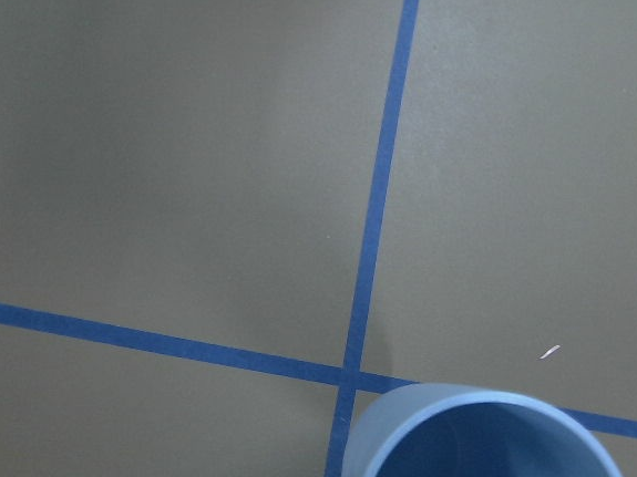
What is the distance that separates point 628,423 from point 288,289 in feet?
0.730

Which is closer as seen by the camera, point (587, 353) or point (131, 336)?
point (131, 336)

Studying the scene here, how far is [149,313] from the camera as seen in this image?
0.901 ft

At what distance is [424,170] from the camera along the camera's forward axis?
313mm

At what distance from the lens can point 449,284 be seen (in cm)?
30.5

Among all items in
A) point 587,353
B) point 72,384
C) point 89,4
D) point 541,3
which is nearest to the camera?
point 72,384

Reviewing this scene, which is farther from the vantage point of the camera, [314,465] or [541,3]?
[541,3]

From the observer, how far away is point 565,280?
0.318m

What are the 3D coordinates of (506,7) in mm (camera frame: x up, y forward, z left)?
(152, 338, -123)

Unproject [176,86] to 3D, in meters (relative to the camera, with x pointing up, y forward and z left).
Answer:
(0.087, 0.295, 0.081)

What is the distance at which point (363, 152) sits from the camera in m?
0.308

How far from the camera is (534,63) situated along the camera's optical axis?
33.5 centimetres

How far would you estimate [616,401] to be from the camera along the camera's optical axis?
1.025 feet

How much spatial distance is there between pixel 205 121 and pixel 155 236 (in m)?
0.072

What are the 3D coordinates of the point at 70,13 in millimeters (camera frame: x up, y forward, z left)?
(127, 290, 140)

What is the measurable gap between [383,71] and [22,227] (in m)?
0.224

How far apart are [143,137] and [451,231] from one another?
0.187m

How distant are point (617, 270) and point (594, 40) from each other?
15.4cm

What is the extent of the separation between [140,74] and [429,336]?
223mm

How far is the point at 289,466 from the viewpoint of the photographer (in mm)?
275

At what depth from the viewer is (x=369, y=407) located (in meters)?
0.283

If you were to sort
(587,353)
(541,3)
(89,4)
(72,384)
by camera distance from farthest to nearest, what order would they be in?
(541,3)
(587,353)
(89,4)
(72,384)

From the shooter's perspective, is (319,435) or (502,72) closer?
(319,435)
